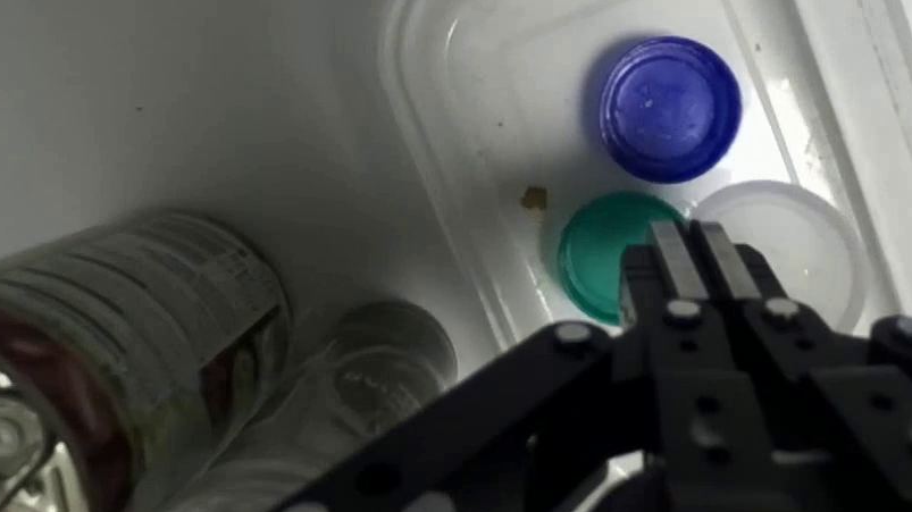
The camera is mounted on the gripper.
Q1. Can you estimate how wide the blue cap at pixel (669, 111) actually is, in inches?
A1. I'd say 1.6in.

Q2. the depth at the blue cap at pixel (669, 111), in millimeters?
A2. About 220mm from the camera.

